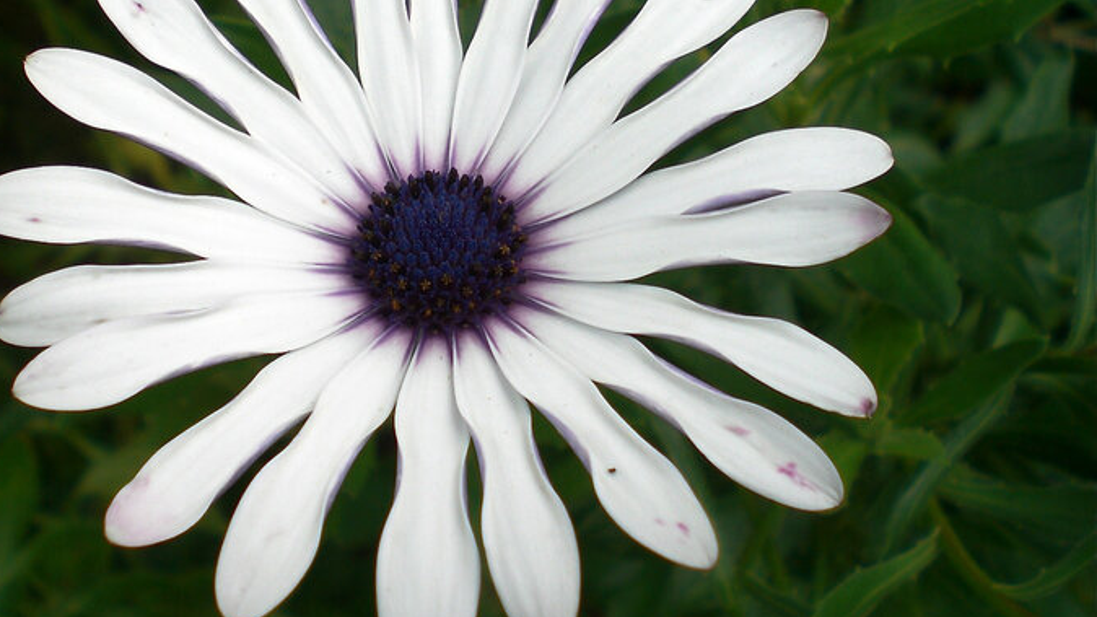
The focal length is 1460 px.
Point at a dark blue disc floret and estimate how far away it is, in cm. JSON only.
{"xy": [438, 251], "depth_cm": 10.9}
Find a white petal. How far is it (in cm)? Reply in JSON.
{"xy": [140, 218], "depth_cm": 9.6}
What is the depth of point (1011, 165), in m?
0.122
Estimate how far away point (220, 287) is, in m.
0.098
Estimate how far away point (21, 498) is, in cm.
13.0
